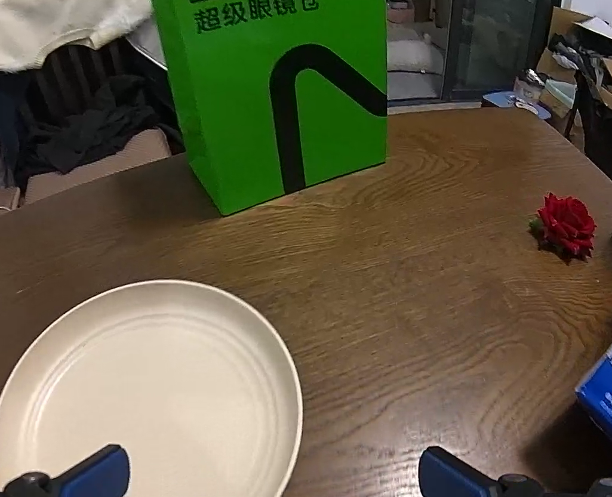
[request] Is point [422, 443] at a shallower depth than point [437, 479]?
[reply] No
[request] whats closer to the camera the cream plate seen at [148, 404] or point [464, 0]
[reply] The cream plate seen at [148, 404]
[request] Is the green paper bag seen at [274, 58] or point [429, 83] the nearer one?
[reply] The green paper bag seen at [274, 58]
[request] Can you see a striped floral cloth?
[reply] No
